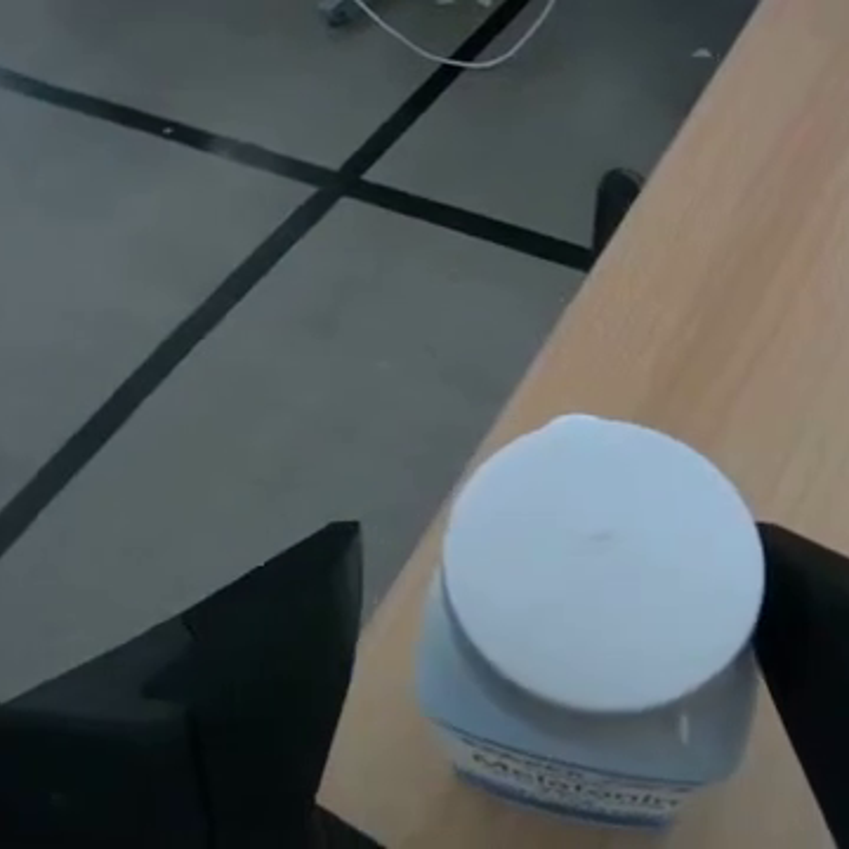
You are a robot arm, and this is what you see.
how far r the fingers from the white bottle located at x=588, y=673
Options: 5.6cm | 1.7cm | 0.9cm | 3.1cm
3.1cm
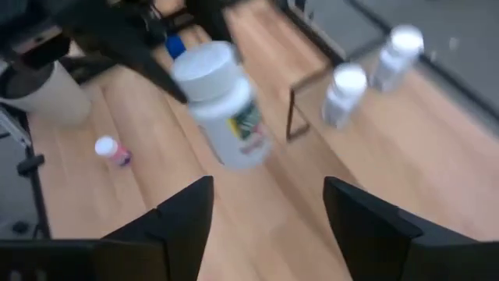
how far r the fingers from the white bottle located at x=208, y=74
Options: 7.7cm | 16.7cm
7.7cm
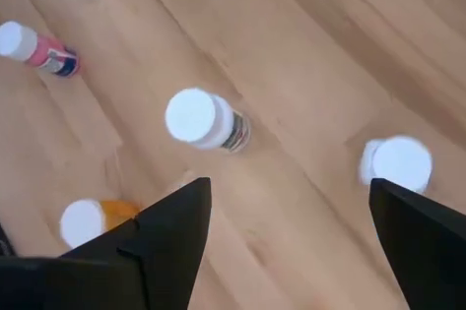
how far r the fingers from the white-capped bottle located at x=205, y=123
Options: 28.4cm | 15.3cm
15.3cm
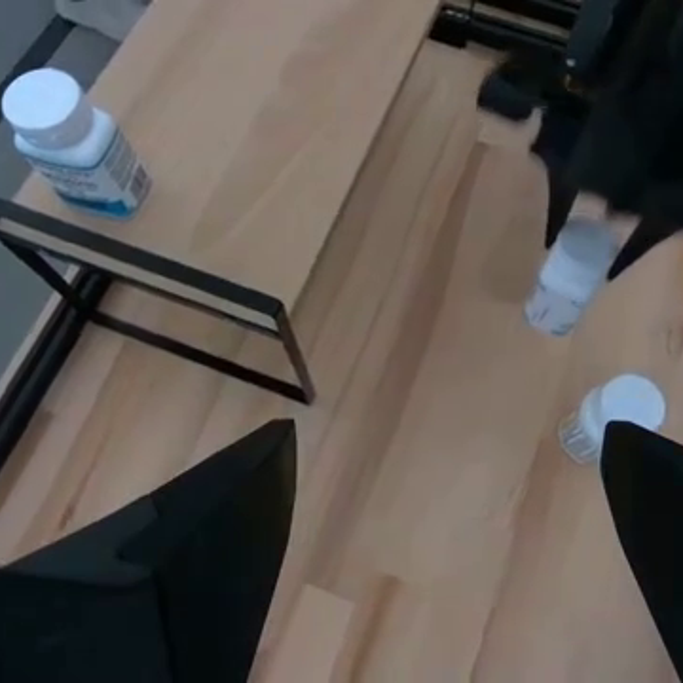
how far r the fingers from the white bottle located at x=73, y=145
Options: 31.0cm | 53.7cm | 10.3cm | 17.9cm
31.0cm
